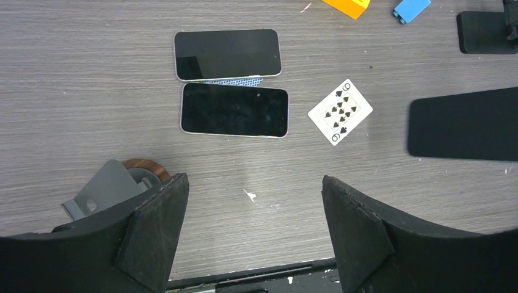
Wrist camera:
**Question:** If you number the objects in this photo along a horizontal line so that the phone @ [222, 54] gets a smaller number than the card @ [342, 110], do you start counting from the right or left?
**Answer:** left

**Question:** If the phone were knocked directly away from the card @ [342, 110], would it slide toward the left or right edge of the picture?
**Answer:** left

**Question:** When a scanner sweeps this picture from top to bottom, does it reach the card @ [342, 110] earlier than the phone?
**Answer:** no

